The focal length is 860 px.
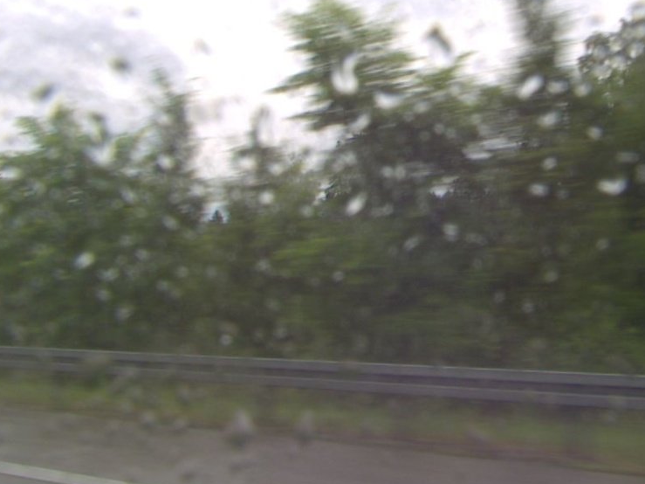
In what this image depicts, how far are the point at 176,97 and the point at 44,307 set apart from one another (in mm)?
4979

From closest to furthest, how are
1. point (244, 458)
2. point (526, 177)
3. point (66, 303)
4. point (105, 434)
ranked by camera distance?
point (244, 458), point (105, 434), point (526, 177), point (66, 303)

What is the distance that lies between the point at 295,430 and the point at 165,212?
24.5 ft

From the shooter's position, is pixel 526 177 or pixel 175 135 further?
pixel 175 135

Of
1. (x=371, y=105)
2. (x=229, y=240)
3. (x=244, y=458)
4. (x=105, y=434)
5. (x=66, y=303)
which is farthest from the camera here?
(x=66, y=303)

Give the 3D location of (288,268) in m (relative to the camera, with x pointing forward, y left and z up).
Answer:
(12.88, 0.48, -0.39)

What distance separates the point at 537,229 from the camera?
11044 millimetres

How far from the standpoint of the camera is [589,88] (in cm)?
1136

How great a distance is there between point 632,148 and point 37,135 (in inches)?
486

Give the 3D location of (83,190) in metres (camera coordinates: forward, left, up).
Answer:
(17.78, 4.71, 0.97)

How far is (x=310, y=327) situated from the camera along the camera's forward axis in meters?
12.9

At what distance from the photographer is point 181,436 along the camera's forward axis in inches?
379

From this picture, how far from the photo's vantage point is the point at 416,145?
12230 mm

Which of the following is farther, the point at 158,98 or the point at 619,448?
the point at 158,98

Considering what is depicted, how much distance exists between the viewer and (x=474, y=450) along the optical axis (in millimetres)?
8365

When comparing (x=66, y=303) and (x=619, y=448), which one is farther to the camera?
(x=66, y=303)

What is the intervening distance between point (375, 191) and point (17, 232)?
892 centimetres

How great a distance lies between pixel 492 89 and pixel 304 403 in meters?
5.36

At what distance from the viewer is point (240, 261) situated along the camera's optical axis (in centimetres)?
1406

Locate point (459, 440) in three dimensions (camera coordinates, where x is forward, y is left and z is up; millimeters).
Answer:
(9719, -1590, -2208)

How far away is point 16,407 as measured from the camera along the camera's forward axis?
40.2 feet

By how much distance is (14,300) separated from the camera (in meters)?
16.3

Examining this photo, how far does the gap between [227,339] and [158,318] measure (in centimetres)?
251
